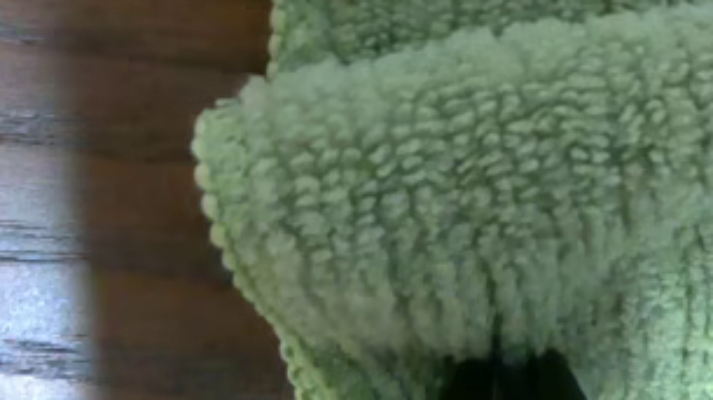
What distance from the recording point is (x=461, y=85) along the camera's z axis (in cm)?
7.9

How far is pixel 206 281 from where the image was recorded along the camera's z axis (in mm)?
93

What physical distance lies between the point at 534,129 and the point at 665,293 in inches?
1.04

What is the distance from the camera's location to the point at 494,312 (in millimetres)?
84

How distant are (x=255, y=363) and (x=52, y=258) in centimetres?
2.5

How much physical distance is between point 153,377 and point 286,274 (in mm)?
25

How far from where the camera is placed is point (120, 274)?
0.304 ft

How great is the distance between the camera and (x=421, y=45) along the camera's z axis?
8.3 cm

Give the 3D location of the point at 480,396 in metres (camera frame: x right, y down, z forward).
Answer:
(0.013, 0.020, 0.080)

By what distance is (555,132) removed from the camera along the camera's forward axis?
78 millimetres

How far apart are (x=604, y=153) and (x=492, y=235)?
1.5cm

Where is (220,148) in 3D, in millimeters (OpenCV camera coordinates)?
(-13, -5, 82)

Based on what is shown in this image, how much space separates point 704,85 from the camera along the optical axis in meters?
0.077

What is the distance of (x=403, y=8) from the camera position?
0.082m

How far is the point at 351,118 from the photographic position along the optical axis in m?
0.080

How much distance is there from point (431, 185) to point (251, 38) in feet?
0.083

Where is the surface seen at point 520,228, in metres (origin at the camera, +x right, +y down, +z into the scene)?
(0.017, 0.003, 0.080)

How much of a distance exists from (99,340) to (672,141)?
6.8cm
